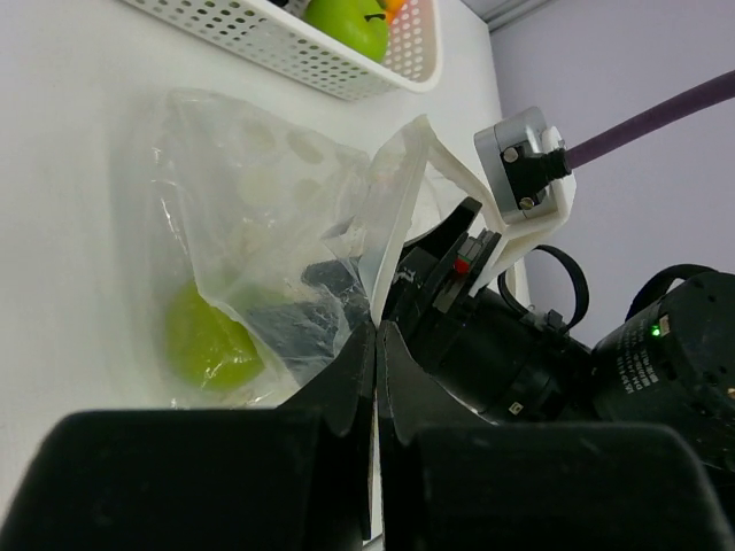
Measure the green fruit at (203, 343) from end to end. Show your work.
Physical size ≈ 7.2 cm
Opposite edges: (168, 312), (246, 382)
Apparent size = √((246 - 168)² + (382 - 312)²) = 105 px
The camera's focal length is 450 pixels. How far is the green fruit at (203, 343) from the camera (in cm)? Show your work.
Depth = focal length × physical size / apparent size = 450 × 7.2 / 105 = 30.9 cm
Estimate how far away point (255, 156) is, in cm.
36.6
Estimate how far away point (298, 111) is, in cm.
41.2
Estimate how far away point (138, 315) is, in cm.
28.3
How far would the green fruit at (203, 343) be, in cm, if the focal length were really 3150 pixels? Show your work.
Depth = focal length × physical size / apparent size = 3150 × 7.2 / 105 = 216.0 cm
